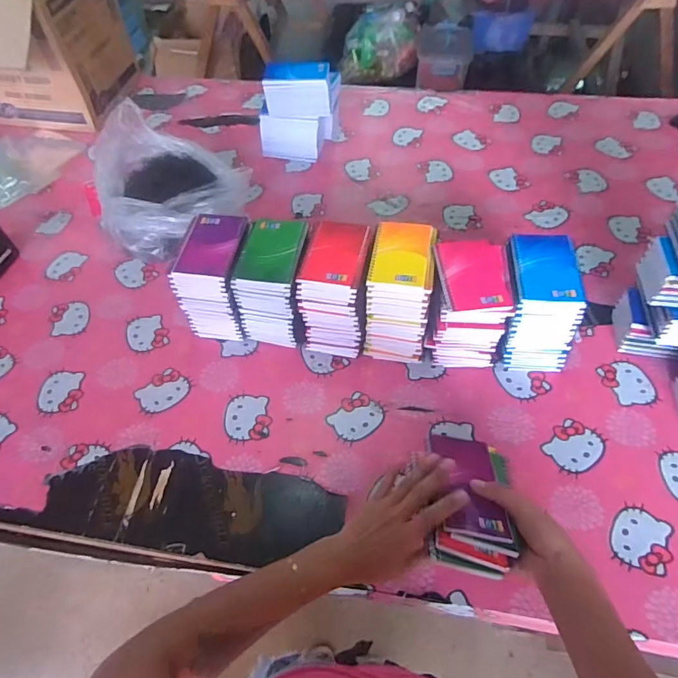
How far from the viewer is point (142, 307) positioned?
87.8 cm

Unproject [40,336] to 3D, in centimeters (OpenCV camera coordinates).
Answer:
(-54.9, -0.4, 83.8)

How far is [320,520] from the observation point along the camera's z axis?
2.111 ft

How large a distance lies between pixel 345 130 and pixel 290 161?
6.93 inches

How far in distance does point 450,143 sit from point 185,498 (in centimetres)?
99.8

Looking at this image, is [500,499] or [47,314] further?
[47,314]

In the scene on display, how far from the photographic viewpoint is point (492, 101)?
1297 mm

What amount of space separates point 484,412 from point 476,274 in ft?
0.696

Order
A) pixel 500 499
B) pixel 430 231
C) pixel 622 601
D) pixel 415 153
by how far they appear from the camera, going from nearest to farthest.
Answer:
pixel 500 499 → pixel 622 601 → pixel 430 231 → pixel 415 153

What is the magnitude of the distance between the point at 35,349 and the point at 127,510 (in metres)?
0.376

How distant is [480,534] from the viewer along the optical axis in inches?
19.51

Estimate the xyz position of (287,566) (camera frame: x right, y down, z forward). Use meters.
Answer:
(-0.057, 0.247, 0.489)

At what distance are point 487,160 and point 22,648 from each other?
6.263 ft

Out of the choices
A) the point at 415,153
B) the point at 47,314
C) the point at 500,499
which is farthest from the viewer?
the point at 415,153

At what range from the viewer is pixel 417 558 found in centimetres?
51.1

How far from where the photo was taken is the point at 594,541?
62.6 cm

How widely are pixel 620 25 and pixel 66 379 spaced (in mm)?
2578

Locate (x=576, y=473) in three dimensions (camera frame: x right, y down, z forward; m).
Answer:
(0.341, 0.195, 0.678)

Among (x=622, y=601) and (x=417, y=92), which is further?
(x=417, y=92)

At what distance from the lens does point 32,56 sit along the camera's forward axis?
112.1 centimetres

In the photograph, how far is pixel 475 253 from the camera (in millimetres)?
710

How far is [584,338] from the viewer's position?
0.819 meters

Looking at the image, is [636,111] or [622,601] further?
[636,111]
